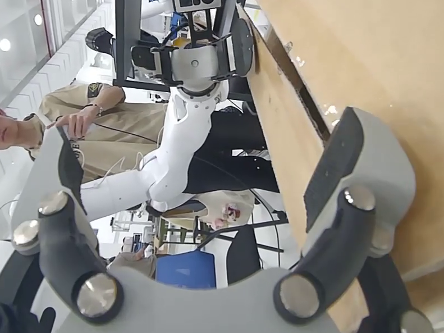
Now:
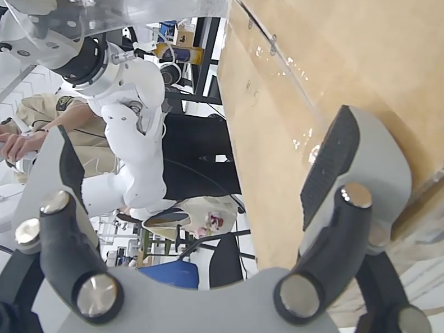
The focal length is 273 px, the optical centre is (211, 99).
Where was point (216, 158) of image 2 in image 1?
[232, 152]
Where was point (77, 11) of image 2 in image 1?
moved
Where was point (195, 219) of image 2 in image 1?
[213, 211]
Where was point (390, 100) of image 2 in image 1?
moved
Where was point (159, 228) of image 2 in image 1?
[177, 218]
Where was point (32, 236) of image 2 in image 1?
on the gripper
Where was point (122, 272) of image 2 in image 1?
on the gripper
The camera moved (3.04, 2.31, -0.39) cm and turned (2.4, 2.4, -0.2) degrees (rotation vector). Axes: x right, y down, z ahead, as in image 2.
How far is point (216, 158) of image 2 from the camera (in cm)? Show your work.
Match in image 1: (232, 152)
Lens distortion: small
Corrected for the turn = (232, 152) rotated by (-2.4, -2.4, 0.2) degrees = (220, 164)
Shift in y = 164 − 158 = 6 px, too small to triangulate
Depth ≈ 107.3 cm
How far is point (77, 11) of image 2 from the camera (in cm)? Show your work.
Match in image 1: it moved, so can't triangulate
Depth ≈ 24.8 cm
